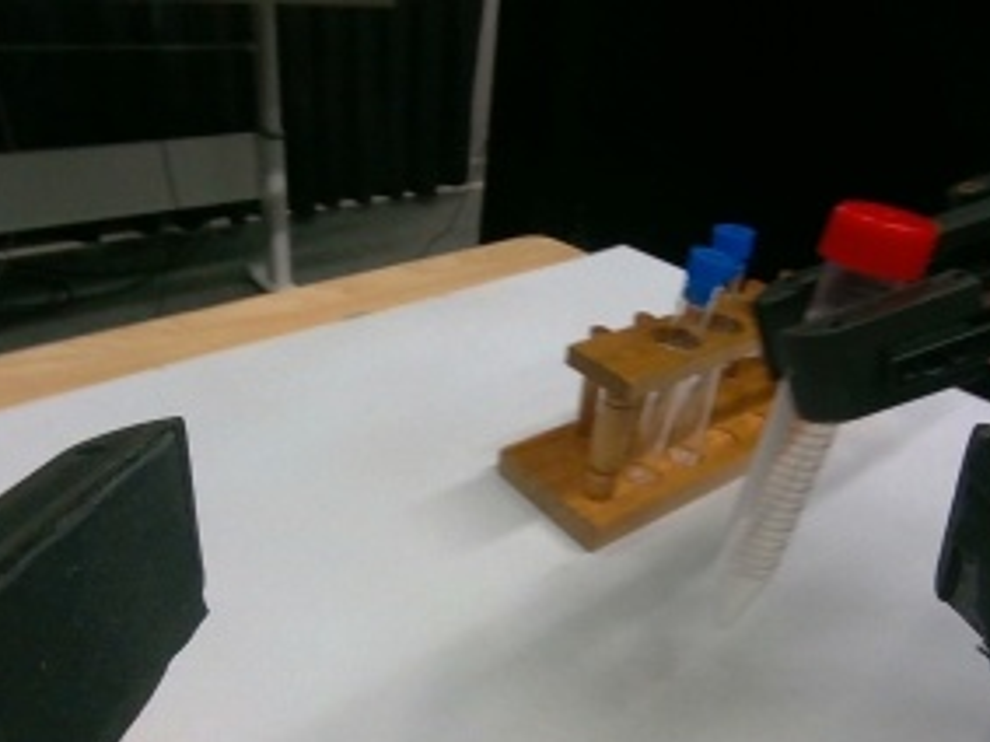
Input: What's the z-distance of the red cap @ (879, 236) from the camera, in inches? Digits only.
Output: 6.4
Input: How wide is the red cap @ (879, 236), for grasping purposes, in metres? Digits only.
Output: 0.021
